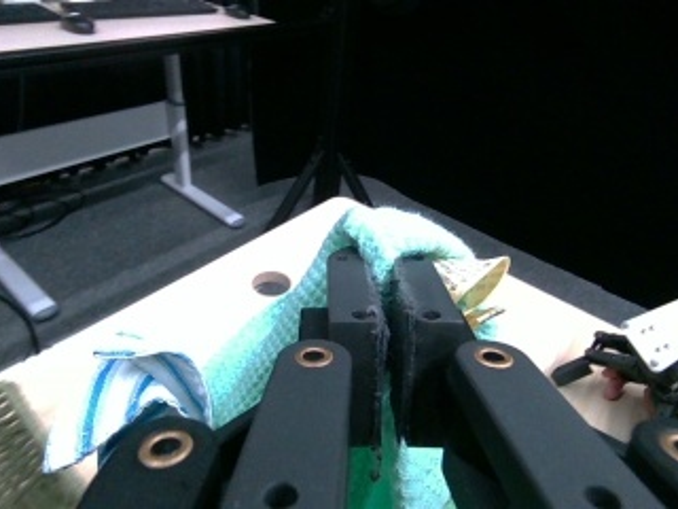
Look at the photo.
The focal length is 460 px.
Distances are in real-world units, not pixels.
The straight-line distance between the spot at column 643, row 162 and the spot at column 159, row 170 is 1.90 metres.
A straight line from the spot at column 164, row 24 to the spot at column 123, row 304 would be 0.84 metres long.
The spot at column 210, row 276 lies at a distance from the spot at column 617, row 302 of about 1.45 metres.
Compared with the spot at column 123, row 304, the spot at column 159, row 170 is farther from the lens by 0.71 metres.
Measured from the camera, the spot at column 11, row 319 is 1.34 metres away.
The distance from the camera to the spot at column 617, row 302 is 1.53 metres.
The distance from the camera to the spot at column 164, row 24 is 1.29 metres.
